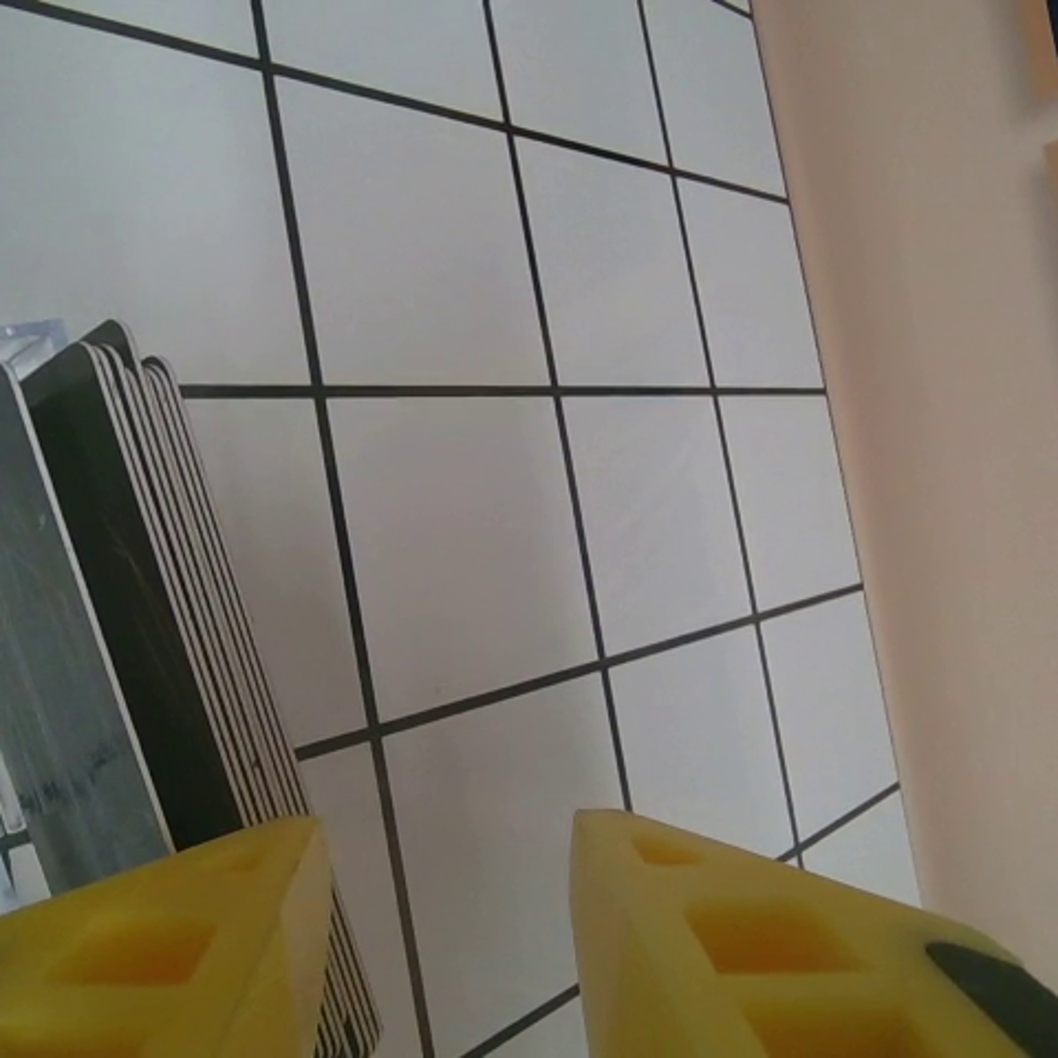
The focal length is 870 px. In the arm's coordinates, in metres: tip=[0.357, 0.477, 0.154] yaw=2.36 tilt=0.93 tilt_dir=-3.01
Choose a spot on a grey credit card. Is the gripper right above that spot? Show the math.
Grey credit card: pixel (47, 688)
Going straight down, the gripper lands at: (68, 801)
Gap right in the image ≈ -0.032 m
Gap up in the image ≈ 0.020 m
Image right, in the arm's axes = (cos(yaw), sin(yaw)) = (cos(2.36), sin(2.36)) = (-0.710, 0.704)
Image up, in the arm's axes = (-sin(yaw), cos(yaw)) = (-0.704, -0.710)
Move = gap right × image right + gap up × image up = -0.032 × (-0.710, 0.704) + 0.020 × (-0.704, -0.710) = (0.009, -0.037) m
Goal = tip + move = (0.357, 0.477) + (0.009, -0.037) = (0.366, 0.440) m
Length of the move = √(0.009² + (-0.037)²) = 0.038 m
Lined up (within 0.02 m)? 0.038 ≥ 0.02, so no
